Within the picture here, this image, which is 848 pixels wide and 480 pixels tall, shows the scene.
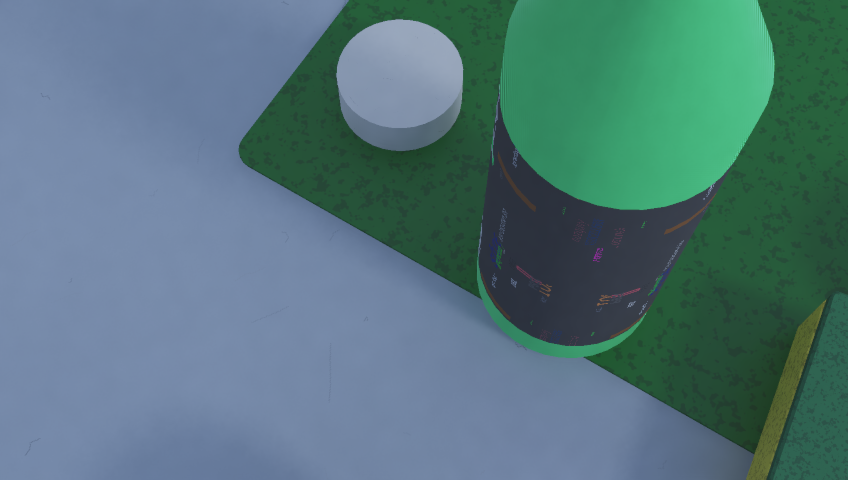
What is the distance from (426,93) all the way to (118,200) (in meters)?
0.131

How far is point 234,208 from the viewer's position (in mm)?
431

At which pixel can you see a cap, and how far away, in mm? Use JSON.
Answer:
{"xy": [400, 84], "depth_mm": 430}

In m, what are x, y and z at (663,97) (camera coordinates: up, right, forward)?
(0.033, 0.056, 0.249)

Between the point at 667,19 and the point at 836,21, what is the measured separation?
266 millimetres

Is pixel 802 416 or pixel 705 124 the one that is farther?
pixel 802 416

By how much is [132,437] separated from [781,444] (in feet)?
0.751

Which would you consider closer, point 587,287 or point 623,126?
point 623,126

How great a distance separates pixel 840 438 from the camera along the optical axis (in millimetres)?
354

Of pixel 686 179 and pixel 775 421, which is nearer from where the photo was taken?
pixel 686 179

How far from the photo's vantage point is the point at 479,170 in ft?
1.432

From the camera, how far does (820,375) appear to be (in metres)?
0.363

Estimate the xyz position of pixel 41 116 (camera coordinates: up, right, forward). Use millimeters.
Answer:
(52, -160, 447)

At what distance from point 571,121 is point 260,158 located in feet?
0.674

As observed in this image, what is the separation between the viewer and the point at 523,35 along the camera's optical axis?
0.269 metres

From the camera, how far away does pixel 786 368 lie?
0.397m

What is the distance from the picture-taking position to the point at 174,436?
39.4 cm

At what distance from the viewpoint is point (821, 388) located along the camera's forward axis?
36.1cm
